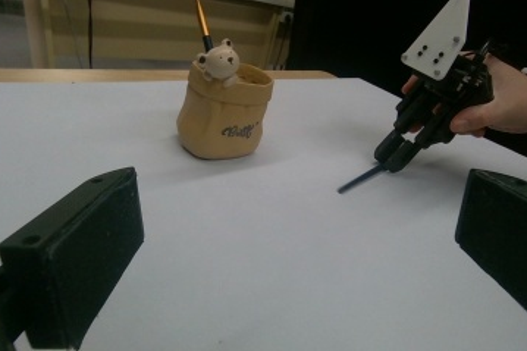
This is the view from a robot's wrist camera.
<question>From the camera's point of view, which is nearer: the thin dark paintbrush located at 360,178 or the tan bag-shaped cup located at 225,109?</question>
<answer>the tan bag-shaped cup</answer>
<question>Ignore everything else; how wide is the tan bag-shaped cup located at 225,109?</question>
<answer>approx. 7.3 cm</answer>
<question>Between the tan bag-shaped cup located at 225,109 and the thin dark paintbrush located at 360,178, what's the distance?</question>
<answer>approx. 16.4 cm</answer>
